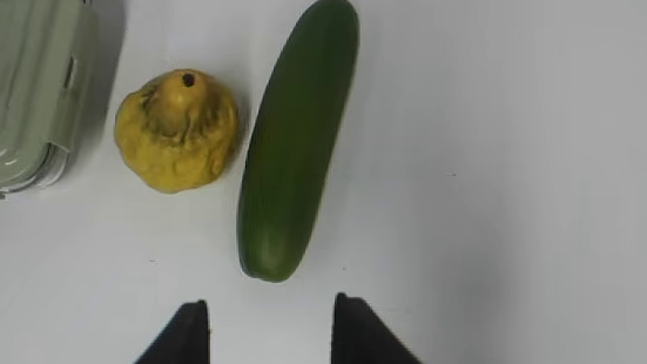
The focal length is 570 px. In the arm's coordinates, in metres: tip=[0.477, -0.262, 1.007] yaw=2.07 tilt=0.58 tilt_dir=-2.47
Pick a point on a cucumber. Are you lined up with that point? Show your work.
Cucumber: pixel (300, 133)
Where the gripper would land: (301, 314)
Offset right in the image ≈ 0.001 m
Offset up in the image ≈ 0.100 m
Image right, in the arm's axes = (cos(yaw), sin(yaw)) = (cos(2.07), sin(2.07)) = (-0.479, 0.878)
Image up, in the arm's axes = (-sin(yaw), cos(yaw)) = (-0.878, -0.479)
Move = offset right × image right + offset up × image up = 0.001 × (-0.479, 0.878) + 0.100 × (-0.878, -0.479) = (-0.088, -0.047) m
Target = tip + move = (0.477, -0.262) + (-0.088, -0.047) = (0.389, -0.309) m
Distance to move = √((-0.088)² + (-0.047)²) = 0.100 m
Lined up (within 0.02 m)? 0.100 ≥ 0.02, so no
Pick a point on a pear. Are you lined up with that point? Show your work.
Pear: pixel (179, 133)
Where the gripper would land: (301, 314)
Offset right in the image ≈ -0.059 m
Offset up in the image ≈ 0.094 m
Image right, in the arm's axes = (cos(yaw), sin(yaw)) = (cos(2.07), sin(2.07)) = (-0.479, 0.878)
Image up, in the arm's axes = (-sin(yaw), cos(yaw)) = (-0.878, -0.479)
Move = offset right × image right + offset up × image up = -0.059 × (-0.479, 0.878) + 0.094 × (-0.878, -0.479) = (-0.054, -0.097) m
Target = tip + move = (0.477, -0.262) + (-0.054, -0.097) = (0.423, -0.359) m
Distance to move = √((-0.054)² + (-0.097)²) = 0.111 m
Lined up (within 0.02 m)? 0.111 ≥ 0.02, so no
